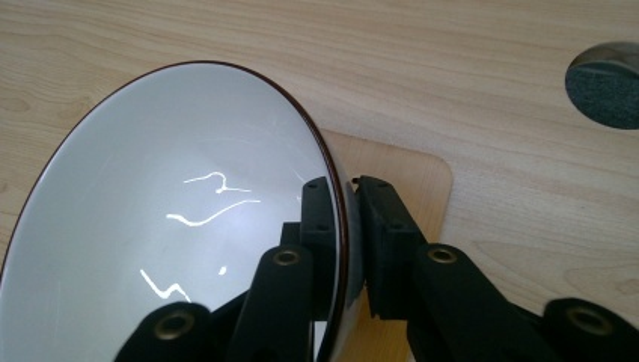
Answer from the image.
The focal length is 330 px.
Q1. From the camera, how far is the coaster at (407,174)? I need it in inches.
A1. 6.6 inches

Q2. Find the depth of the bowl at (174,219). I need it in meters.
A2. 0.180 meters

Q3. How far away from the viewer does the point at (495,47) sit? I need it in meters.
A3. 0.184 meters

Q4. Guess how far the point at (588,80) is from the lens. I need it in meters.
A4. 0.174 meters

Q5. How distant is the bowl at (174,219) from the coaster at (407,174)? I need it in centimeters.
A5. 12.8 centimeters

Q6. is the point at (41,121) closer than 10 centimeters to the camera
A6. no

